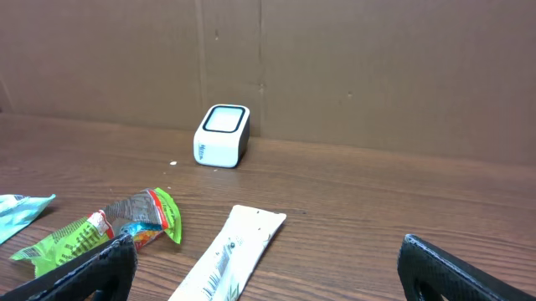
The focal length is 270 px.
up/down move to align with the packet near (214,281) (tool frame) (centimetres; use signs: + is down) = 13.6
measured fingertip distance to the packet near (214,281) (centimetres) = 17.4
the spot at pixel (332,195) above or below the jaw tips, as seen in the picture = above
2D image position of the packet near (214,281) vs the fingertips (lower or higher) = lower
